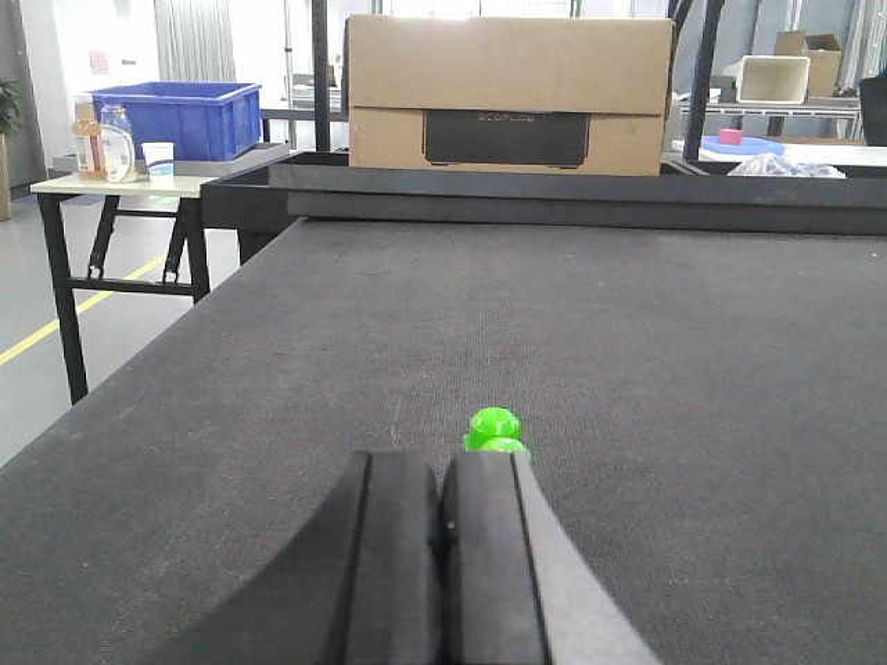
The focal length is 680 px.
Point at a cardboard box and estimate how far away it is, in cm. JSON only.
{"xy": [505, 90], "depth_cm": 97.9}
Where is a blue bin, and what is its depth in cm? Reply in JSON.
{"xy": [180, 118], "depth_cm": 159.1}
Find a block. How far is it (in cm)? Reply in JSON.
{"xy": [494, 427], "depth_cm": 34.1}
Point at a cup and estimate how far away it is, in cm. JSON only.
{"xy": [160, 161], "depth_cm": 152.0}
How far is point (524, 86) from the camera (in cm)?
97.6
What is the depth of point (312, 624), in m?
0.072
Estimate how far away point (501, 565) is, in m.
0.083
